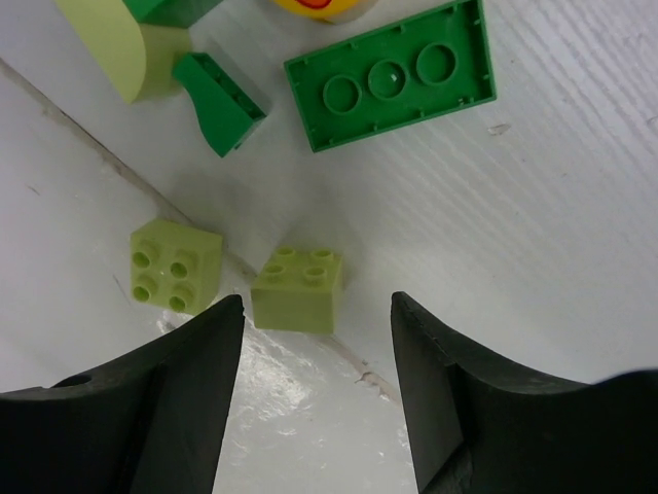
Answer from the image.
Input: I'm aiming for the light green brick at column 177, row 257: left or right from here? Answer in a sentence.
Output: The light green brick at column 177, row 257 lies to the gripper's left.
